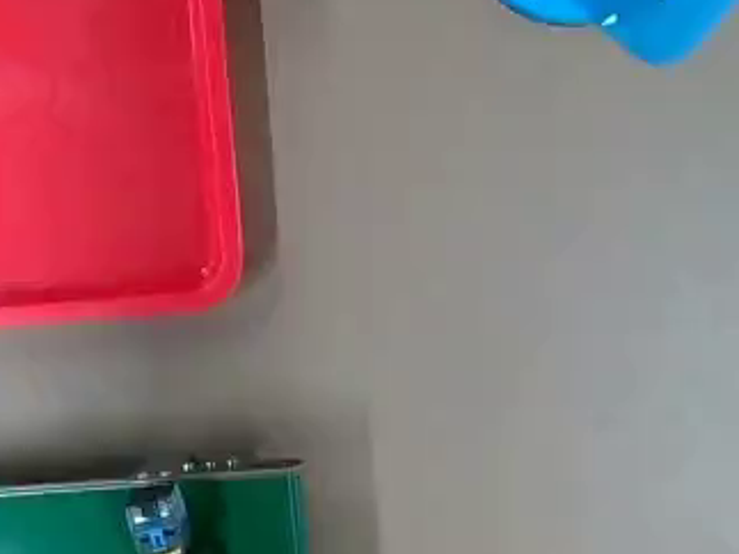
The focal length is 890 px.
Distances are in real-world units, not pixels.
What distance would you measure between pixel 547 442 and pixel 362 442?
12.9 cm

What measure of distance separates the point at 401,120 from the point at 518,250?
0.120 meters

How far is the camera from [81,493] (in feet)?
1.824

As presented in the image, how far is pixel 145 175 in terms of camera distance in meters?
0.613

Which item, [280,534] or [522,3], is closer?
[280,534]

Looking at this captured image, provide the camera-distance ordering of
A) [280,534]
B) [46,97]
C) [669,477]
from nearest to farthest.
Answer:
[280,534] < [46,97] < [669,477]

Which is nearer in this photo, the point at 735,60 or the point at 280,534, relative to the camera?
the point at 280,534

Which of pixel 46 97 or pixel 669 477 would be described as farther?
pixel 669 477

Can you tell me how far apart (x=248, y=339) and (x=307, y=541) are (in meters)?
0.147

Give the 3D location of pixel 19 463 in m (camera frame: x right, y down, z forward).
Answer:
(-0.259, 0.138, 0.620)

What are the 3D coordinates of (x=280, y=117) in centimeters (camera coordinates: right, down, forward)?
(-6.3, -11.0, 62.0)

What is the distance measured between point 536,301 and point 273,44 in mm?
253

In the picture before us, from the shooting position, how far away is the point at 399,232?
2.062 ft

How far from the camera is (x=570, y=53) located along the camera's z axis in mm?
630

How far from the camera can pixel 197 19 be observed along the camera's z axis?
0.592 meters

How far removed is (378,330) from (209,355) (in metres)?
0.121

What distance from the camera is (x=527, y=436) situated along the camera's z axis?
0.640 m

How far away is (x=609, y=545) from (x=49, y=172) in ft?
1.568

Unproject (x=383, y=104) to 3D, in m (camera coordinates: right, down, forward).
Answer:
(0.007, -0.117, 0.624)

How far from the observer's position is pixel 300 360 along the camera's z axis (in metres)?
0.629

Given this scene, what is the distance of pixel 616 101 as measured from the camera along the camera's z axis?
63.3 cm

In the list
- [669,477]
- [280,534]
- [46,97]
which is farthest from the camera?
[669,477]

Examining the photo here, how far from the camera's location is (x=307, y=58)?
2.031 ft
